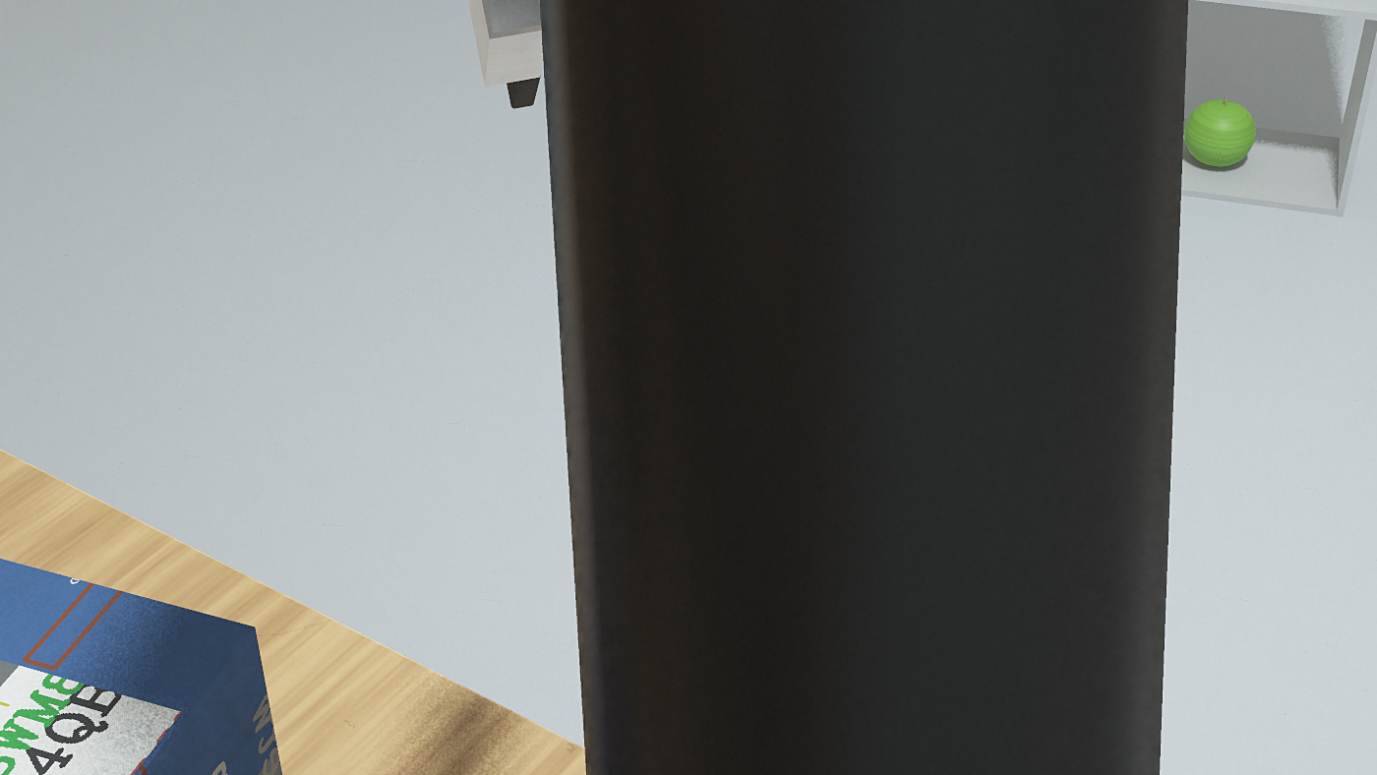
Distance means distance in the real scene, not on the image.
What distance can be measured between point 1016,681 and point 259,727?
0.234 metres

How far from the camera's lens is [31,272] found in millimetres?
2069

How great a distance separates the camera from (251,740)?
0.407 metres

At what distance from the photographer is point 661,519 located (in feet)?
0.708

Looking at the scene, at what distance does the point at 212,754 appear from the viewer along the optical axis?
1.287ft

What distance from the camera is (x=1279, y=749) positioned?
1535 millimetres

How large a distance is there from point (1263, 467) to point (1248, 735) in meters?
0.336

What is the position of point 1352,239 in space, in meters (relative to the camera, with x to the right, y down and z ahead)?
(0.697, -0.155, 2.106)

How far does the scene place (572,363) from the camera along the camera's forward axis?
22.8cm

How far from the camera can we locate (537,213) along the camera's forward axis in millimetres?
2155

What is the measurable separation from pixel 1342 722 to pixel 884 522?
4.782 feet

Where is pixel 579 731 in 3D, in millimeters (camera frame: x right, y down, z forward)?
(-84, 266, 1554)

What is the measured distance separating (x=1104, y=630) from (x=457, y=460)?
1.623 m

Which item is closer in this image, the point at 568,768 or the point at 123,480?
the point at 568,768

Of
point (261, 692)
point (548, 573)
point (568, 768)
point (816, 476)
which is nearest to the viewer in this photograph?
point (816, 476)

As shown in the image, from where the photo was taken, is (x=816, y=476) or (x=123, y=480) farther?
(x=123, y=480)

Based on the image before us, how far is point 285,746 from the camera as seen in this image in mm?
594

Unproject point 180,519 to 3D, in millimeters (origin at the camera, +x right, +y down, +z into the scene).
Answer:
(-444, 116, 1757)

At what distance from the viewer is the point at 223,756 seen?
0.397 meters

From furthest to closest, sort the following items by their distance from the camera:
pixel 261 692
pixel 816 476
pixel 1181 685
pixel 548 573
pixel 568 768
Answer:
1. pixel 548 573
2. pixel 1181 685
3. pixel 568 768
4. pixel 261 692
5. pixel 816 476

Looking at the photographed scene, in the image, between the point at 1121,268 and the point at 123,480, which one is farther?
the point at 123,480

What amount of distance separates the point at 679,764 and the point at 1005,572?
4.4 centimetres

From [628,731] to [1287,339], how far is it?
72.19 inches
